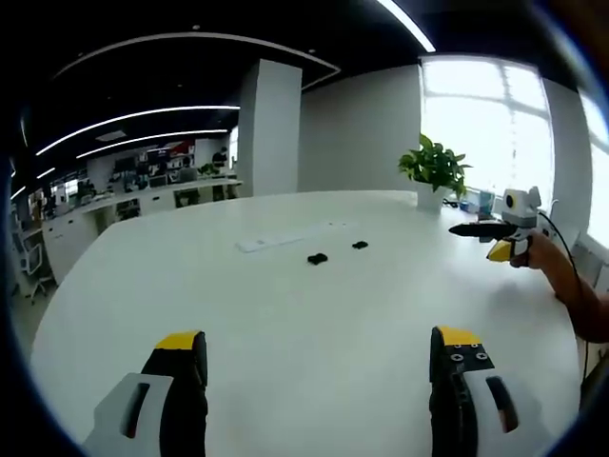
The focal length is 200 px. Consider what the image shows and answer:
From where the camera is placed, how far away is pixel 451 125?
1692 millimetres

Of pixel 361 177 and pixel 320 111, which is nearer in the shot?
pixel 361 177

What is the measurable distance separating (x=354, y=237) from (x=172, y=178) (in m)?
4.07

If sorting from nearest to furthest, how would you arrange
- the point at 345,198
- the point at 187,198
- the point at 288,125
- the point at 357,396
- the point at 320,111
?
1. the point at 357,396
2. the point at 345,198
3. the point at 288,125
4. the point at 320,111
5. the point at 187,198

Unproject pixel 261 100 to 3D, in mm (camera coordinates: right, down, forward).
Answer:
(-682, -1800, 2093)

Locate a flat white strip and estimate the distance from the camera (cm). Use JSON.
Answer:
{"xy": [285, 236], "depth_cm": 42.9}

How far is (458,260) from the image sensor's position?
340mm

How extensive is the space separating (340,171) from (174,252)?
3.04 m

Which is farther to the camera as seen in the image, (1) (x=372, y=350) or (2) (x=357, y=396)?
(1) (x=372, y=350)

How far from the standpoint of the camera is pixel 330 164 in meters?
3.17

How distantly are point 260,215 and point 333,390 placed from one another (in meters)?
0.53

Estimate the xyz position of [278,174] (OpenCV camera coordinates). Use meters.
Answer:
(-0.489, -0.893, 2.646)

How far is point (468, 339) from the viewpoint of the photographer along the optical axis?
72 mm

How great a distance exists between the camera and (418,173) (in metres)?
0.87

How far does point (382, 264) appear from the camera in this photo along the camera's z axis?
0.33 meters

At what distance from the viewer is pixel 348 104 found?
101.99 inches

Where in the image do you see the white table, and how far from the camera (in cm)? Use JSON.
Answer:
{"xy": [285, 314], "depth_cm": 20.7}

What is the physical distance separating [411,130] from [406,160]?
1.65 meters

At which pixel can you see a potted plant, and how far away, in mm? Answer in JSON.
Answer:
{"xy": [435, 167], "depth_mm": 739}

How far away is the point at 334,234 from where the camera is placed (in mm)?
456
